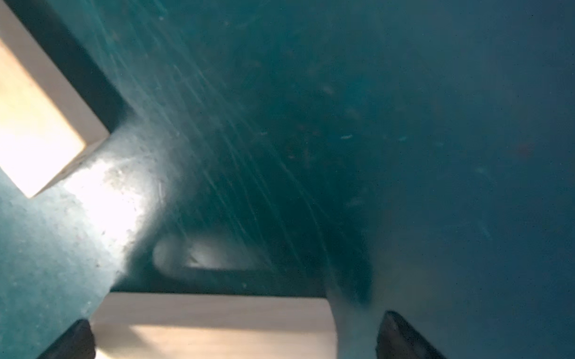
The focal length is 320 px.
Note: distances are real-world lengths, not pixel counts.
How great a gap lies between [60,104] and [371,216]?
9.3 centimetres

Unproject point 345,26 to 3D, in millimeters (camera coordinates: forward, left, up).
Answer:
(86, -15, 38)

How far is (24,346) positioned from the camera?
10.9cm

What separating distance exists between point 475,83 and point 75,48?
0.364 ft

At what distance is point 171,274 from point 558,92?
0.12 metres

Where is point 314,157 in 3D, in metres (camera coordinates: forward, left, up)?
(0.096, -0.007, 0.007)

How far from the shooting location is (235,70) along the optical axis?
3.41 inches

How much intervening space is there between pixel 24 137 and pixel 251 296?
0.08 m

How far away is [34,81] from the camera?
0.225 feet

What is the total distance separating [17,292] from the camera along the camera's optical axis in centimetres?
10.3

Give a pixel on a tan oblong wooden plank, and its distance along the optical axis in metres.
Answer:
(214,353), 0.092 metres

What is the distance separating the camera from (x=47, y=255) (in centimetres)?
9.9

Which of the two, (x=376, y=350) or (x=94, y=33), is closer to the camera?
(x=94, y=33)

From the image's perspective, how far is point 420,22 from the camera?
8.8 centimetres

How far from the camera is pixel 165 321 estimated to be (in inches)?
3.57

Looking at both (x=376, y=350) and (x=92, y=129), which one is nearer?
(x=92, y=129)

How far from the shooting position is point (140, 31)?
0.08 m

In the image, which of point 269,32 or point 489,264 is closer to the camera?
point 269,32
